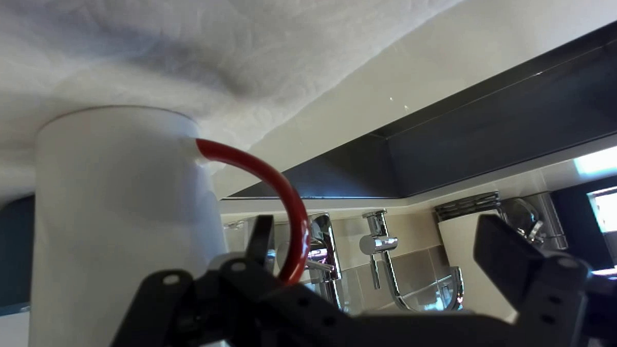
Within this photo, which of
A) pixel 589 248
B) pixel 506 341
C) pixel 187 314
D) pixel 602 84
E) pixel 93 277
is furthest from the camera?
pixel 589 248

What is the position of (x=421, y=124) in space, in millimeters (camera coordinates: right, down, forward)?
(236, -102, 792)

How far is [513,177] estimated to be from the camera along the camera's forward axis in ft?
2.387

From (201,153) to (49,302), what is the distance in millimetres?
78

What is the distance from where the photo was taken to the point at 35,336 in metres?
0.123

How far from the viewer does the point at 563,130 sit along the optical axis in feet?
2.101

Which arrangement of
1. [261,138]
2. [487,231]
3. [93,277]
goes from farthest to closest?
1. [261,138]
2. [487,231]
3. [93,277]

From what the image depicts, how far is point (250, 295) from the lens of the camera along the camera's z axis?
9.9 cm

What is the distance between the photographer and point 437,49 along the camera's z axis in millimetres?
167

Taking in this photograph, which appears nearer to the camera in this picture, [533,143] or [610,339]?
[610,339]

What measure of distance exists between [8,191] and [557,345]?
0.264m

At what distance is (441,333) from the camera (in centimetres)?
8.8

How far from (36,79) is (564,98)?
74.2cm

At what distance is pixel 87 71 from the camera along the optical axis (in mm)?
128

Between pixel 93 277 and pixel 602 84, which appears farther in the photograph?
pixel 602 84

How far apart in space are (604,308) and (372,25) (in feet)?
0.379

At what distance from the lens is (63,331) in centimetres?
12.0

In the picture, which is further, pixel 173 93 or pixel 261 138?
pixel 261 138

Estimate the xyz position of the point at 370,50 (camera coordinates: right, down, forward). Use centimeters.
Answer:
(2.5, -5.0, 15.4)

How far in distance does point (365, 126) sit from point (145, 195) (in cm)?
14.8

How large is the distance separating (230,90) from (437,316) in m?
0.117

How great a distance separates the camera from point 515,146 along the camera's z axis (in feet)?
2.248

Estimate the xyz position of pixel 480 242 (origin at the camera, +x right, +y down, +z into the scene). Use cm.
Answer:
(7.1, 2.9, 15.5)
